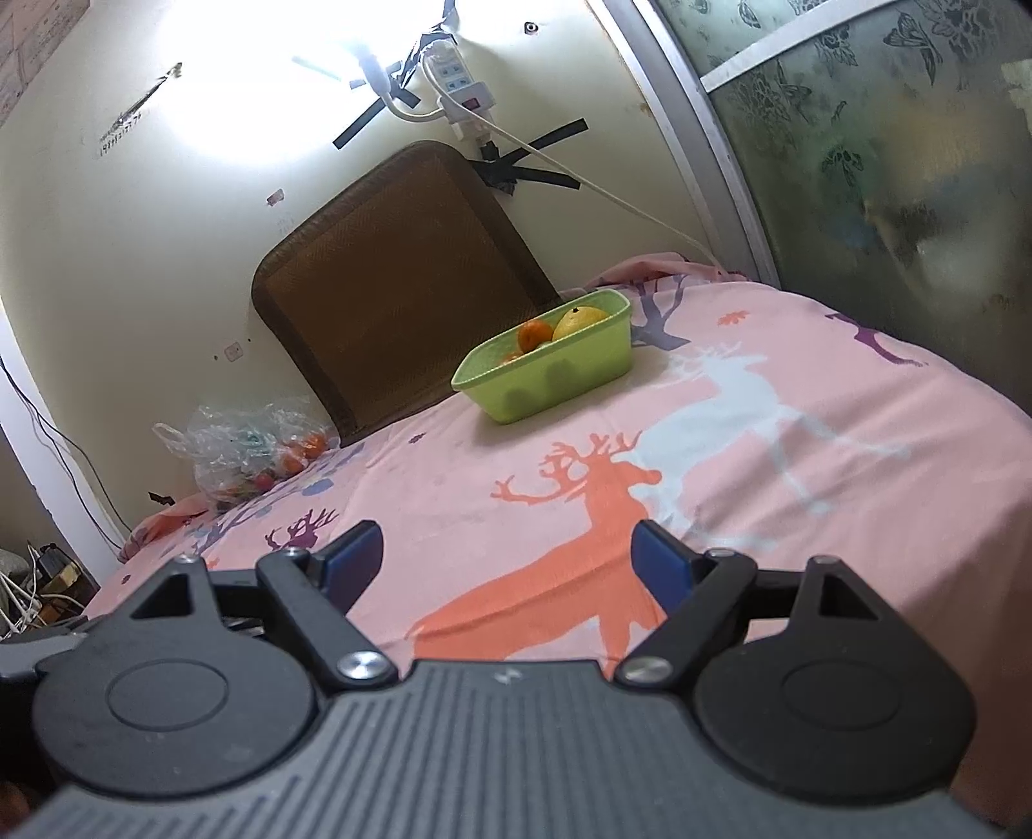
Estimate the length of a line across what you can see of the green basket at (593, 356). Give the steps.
Actual size ≈ 15.0 cm
Edge pixels: (467, 395), (629, 323)
Size in the image = sqrt((629 - 467)^2 + (395 - 323)^2) = 177 px
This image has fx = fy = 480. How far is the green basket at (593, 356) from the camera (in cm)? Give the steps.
Depth = focal length * actual size / size in the image = 480 * 15.0 / 177 = 40.7 cm
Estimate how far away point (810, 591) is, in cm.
7.1
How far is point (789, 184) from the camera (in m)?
0.451
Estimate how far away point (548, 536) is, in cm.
26.0
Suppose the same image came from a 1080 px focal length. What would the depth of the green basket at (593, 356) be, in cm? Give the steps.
Depth = focal length * actual size / size in the image = 1080 * 15.0 / 177 = 91.5 cm
